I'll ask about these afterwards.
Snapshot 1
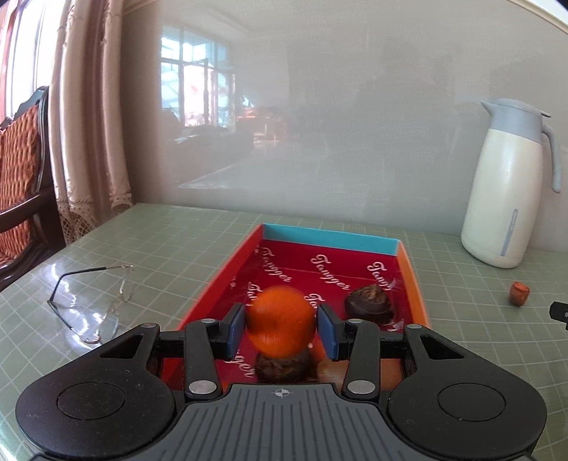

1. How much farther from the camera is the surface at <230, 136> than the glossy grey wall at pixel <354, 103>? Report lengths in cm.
From the viewpoint, the surface at <230, 136> is farther than the glossy grey wall at pixel <354, 103> by approximately 8.4 cm.
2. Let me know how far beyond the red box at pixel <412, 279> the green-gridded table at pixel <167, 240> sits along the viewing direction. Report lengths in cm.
Relative to the camera, the green-gridded table at pixel <167, 240> is deeper than the red box at pixel <412, 279> by 17.6 cm.
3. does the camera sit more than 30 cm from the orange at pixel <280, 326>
No.
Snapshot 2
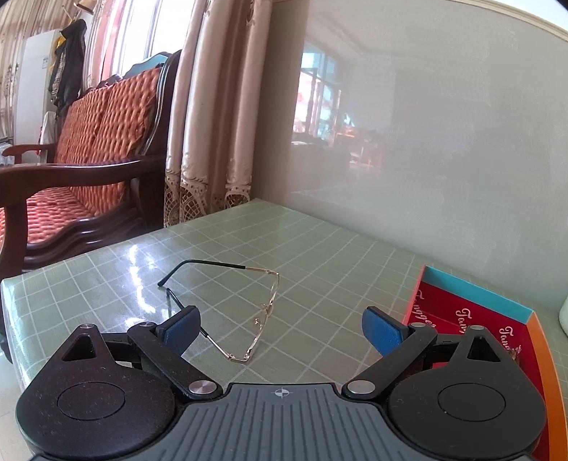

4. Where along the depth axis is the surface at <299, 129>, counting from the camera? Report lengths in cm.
Seen from the camera, the surface at <299, 129> lies at a depth of 55.8 cm.
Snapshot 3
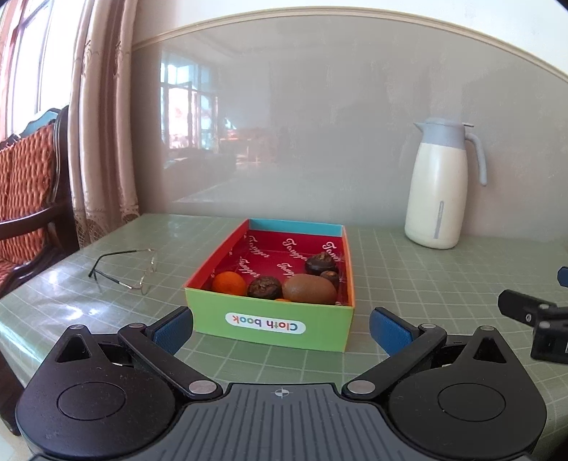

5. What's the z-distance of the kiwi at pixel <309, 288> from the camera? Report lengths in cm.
From the viewpoint of this photo, the kiwi at pixel <309, 288> is 27.6 cm away.
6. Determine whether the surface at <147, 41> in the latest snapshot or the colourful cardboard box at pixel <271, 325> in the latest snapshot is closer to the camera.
Depth-wise, of the surface at <147, 41> in the latest snapshot and the colourful cardboard box at pixel <271, 325> in the latest snapshot, the nearer is the colourful cardboard box at pixel <271, 325> in the latest snapshot.
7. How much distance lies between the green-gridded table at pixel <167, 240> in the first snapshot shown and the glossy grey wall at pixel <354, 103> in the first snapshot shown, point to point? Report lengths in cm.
The green-gridded table at pixel <167, 240> in the first snapshot shown and the glossy grey wall at pixel <354, 103> in the first snapshot shown sit about 38.4 cm from each other.
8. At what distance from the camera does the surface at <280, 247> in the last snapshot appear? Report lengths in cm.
Looking through the camera, the surface at <280, 247> in the last snapshot is about 45.7 cm away.
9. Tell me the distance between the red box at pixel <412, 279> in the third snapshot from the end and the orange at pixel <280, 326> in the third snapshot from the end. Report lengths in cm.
The actual distance between the red box at pixel <412, 279> in the third snapshot from the end and the orange at pixel <280, 326> in the third snapshot from the end is close to 14.3 cm.
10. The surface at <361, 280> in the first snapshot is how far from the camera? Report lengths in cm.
The distance from the camera to the surface at <361, 280> in the first snapshot is 30.1 cm.
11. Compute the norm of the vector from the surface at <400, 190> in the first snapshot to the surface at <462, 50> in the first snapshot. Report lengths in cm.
Between the surface at <400, 190> in the first snapshot and the surface at <462, 50> in the first snapshot, the distance is 30.3 cm.
